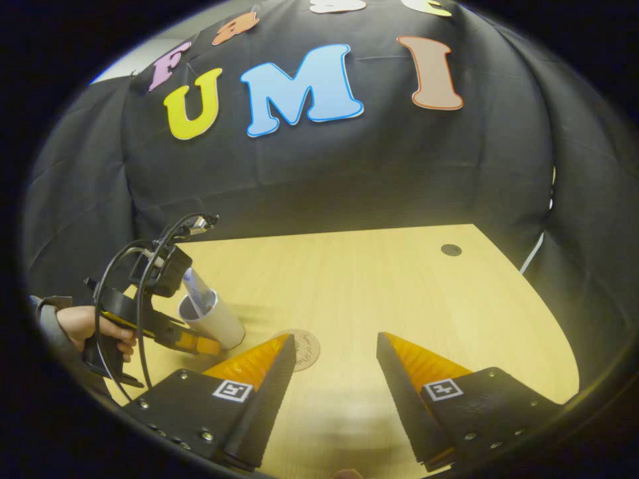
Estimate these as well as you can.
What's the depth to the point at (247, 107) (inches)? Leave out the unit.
20.1
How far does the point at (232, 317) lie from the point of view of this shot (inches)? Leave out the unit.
11.8
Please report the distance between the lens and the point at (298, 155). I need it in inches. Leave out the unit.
21.8
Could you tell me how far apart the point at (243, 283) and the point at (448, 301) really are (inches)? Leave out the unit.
17.2
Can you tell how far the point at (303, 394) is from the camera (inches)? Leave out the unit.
8.3
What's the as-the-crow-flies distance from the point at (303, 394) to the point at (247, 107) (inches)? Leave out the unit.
30.3
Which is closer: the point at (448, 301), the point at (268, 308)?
point at (448, 301)
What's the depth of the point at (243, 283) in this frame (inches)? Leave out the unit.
18.5
